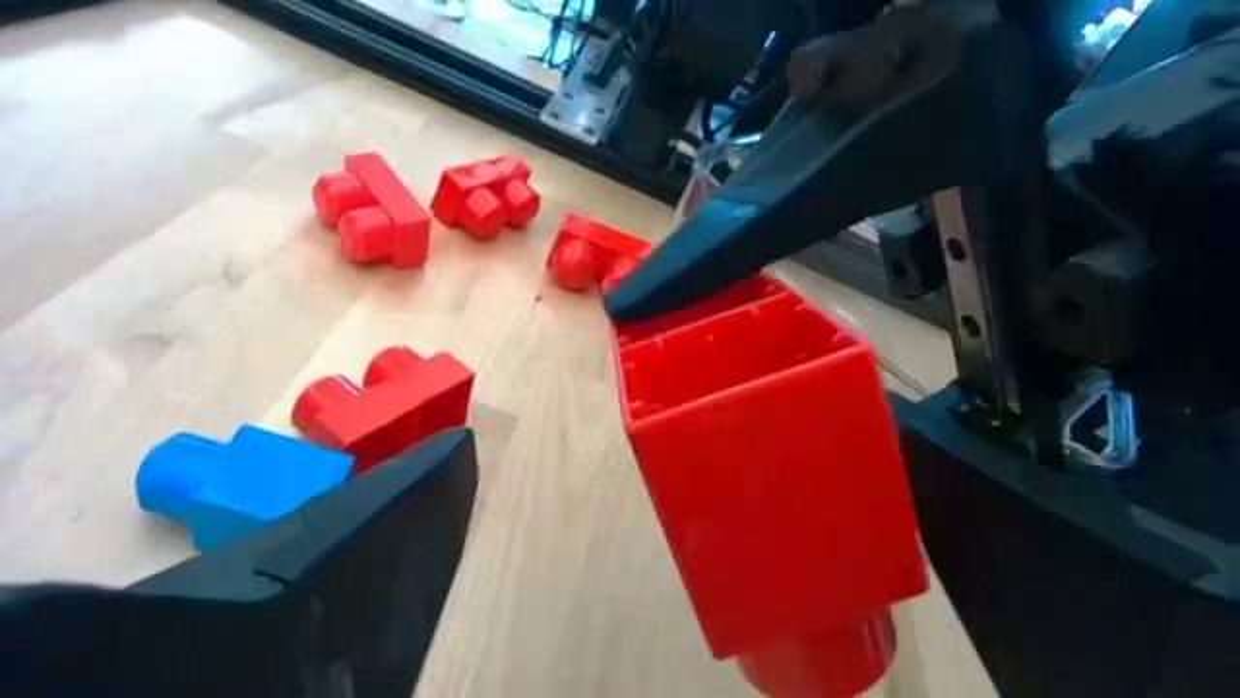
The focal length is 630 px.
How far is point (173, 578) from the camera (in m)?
0.06
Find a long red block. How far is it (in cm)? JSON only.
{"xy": [760, 427], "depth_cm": 7.9}
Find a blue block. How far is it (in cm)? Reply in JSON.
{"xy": [217, 485], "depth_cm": 19.1}
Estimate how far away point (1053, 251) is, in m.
0.13
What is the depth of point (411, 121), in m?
0.46
